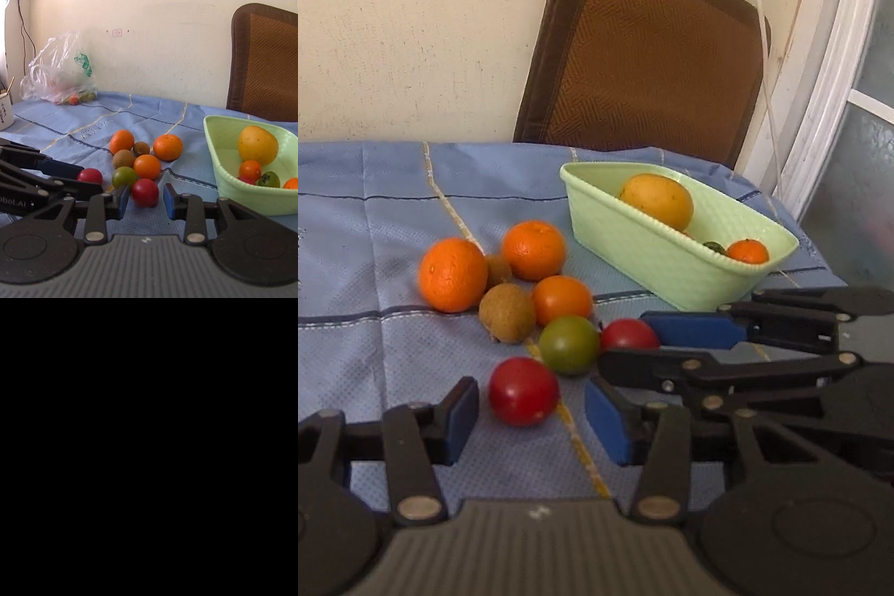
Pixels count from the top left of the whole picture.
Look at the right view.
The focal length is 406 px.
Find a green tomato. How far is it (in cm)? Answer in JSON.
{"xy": [569, 343], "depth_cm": 18.4}
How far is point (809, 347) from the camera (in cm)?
16.2
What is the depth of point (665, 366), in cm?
16.3
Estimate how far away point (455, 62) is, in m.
0.363
